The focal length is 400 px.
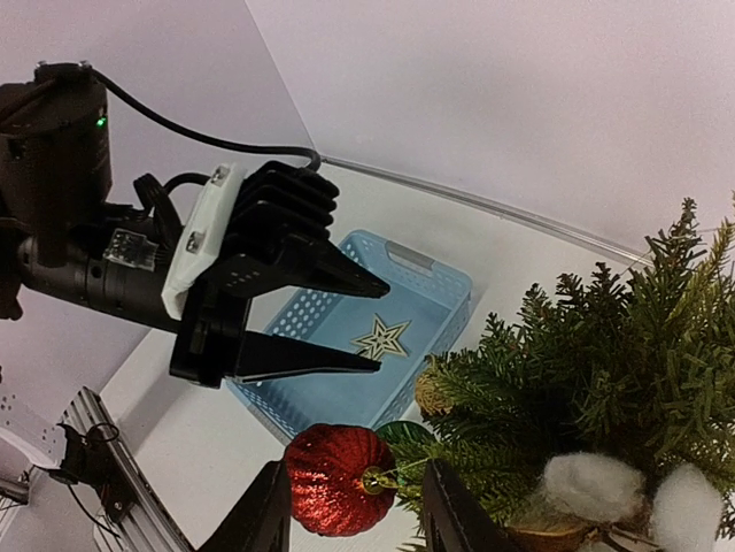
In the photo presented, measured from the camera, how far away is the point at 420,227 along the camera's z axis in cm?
67.0

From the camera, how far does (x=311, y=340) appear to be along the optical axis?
60.0 cm

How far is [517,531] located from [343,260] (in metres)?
0.15

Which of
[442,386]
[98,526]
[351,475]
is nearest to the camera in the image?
[351,475]

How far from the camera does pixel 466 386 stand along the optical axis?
206 millimetres

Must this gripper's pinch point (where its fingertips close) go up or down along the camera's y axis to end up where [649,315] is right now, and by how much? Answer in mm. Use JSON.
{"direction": "up", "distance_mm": 36}

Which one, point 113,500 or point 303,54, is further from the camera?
point 303,54

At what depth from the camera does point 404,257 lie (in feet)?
1.76

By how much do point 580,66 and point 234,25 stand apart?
611 millimetres

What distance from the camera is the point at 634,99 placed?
1.177 feet

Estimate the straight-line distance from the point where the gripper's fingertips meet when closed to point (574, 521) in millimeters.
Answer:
78

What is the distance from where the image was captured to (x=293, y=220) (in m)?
0.11

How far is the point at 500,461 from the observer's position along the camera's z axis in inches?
5.40

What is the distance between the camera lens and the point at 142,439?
576mm

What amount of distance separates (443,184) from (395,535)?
23.35 inches

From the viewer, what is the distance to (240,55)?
67.3 centimetres

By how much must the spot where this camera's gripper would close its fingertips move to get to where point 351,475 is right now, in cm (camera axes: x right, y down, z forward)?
(-0.2, 3.1, 5.7)

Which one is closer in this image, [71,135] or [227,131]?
[71,135]

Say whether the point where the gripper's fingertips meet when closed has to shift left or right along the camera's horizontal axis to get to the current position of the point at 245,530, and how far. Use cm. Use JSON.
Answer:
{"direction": "left", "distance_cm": 2.1}

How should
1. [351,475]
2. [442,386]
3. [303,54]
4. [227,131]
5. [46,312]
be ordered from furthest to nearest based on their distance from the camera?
1. [227,131]
2. [303,54]
3. [46,312]
4. [442,386]
5. [351,475]

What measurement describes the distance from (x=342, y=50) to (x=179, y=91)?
0.30 m

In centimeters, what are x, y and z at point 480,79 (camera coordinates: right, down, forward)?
(17.1, -27.7, 49.3)

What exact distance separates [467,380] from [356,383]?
341mm

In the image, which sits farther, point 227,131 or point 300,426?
point 227,131

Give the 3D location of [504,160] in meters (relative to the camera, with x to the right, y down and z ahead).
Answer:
(0.232, -0.185, 0.583)

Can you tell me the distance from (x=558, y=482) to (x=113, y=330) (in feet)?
2.60

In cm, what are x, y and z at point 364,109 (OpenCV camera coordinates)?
(1.0, -31.3, 69.8)
